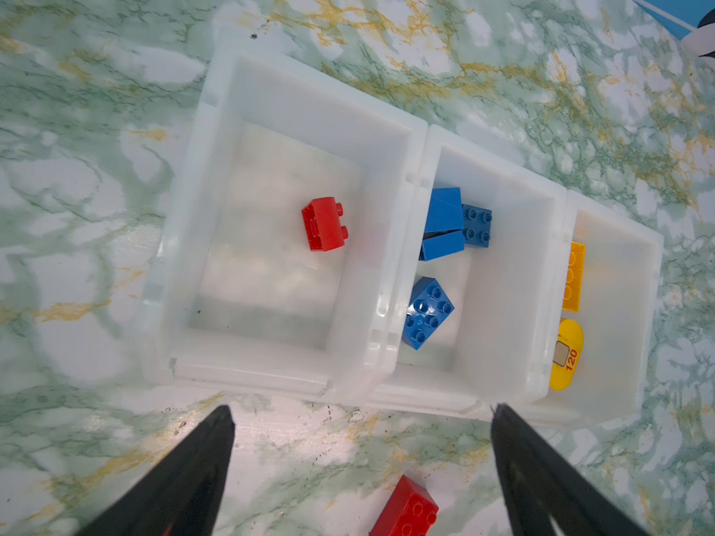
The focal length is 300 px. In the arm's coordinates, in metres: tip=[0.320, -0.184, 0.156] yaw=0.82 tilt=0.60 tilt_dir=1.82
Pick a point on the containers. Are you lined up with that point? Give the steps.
Containers: pixel (200, 186)
Spot straight below the gripper: (290, 326)
Offset right in the image ≈ -0.054 m
Offset up in the image ≈ 0.081 m
Image right, in the arm's axes = (cos(yaw), sin(yaw)) = (cos(0.82), sin(0.82)) = (0.682, 0.731)
Image up, in the arm's axes = (-sin(yaw), cos(yaw)) = (-0.731, 0.682)
Move = offset right × image right + offset up × image up = -0.054 × (0.682, 0.731) + 0.081 × (-0.731, 0.682) = (-0.096, 0.016) m
Target = tip + move = (0.320, -0.184) + (-0.096, 0.016) = (0.224, -0.168) m
Distance to move = √((-0.096)² + 0.016²) = 0.097 m
Lined up (within 0.02 m)? 0.097 ≥ 0.02, so no
